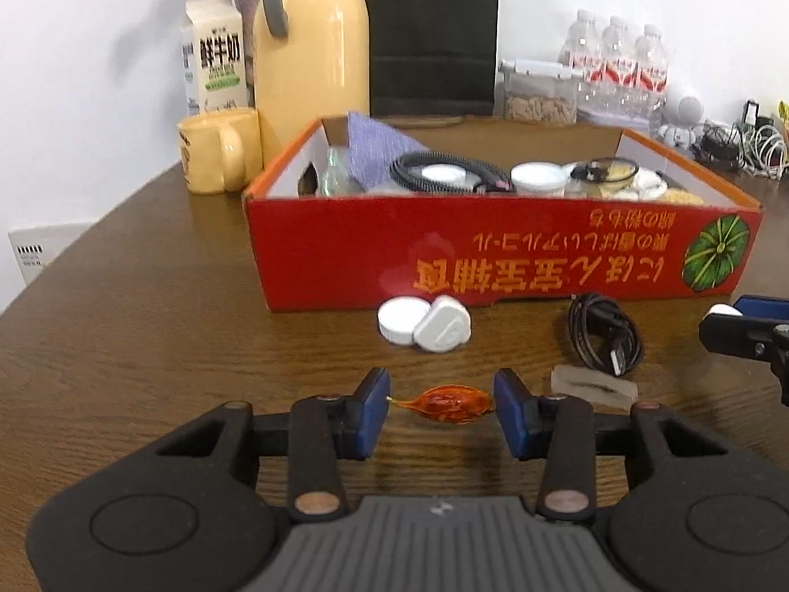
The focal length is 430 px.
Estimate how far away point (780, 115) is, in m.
0.66
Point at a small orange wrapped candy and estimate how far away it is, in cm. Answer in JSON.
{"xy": [446, 404], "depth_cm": 16.5}
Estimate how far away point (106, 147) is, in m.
0.64
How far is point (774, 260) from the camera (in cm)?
32.7
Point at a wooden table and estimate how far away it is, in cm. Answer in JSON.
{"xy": [133, 325], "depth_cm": 21.6}
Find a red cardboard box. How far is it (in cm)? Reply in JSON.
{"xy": [504, 258], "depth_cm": 22.9}
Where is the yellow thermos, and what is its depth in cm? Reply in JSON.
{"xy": [313, 46], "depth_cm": 39.3}
